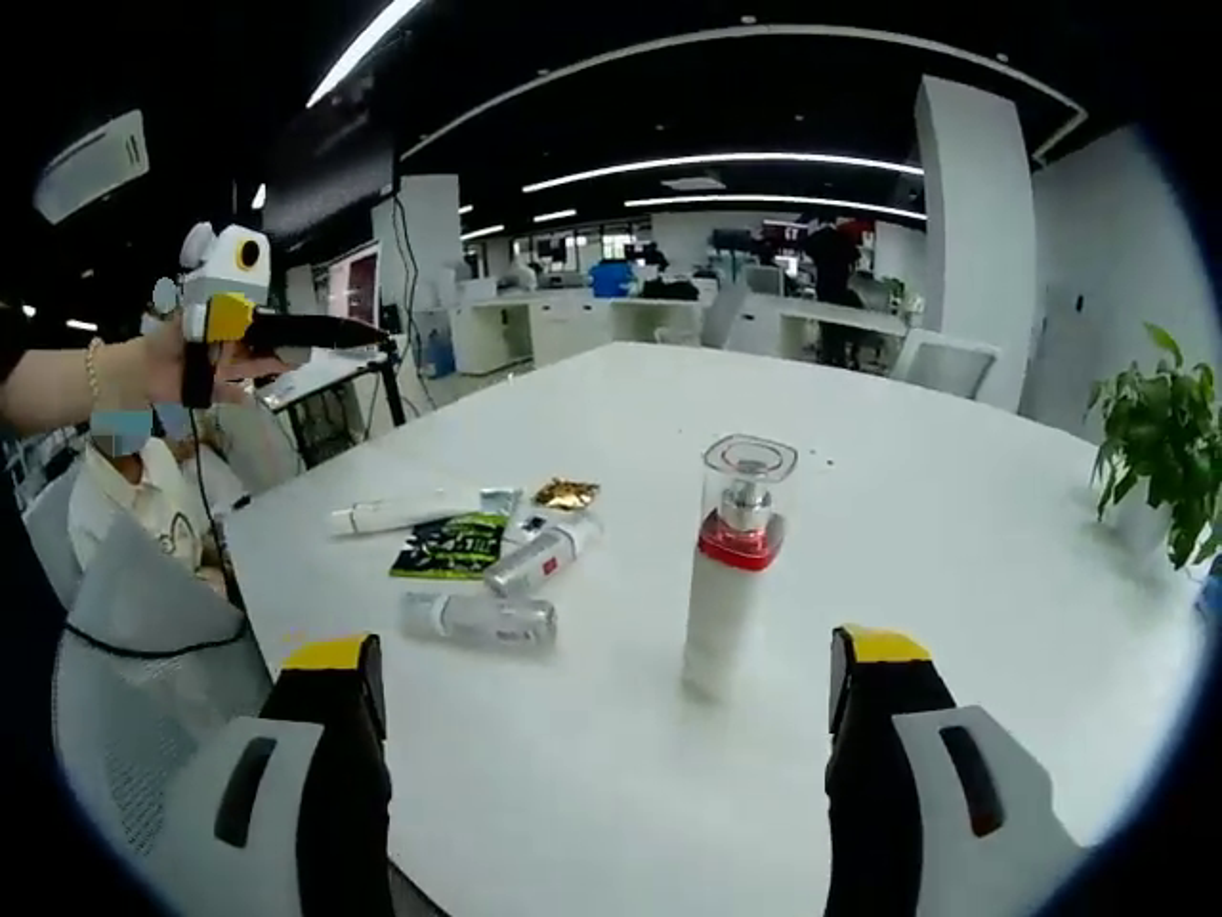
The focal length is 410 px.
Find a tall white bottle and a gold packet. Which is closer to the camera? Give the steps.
Tall white bottle: pixel (739, 535), depth ≈ 17.4 cm
Gold packet: pixel (558, 495), depth ≈ 46.2 cm
Depths: 17.4 < 46.2
Closer: tall white bottle
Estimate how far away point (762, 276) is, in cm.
361.3
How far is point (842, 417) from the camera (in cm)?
62.5
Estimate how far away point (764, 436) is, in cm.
57.5
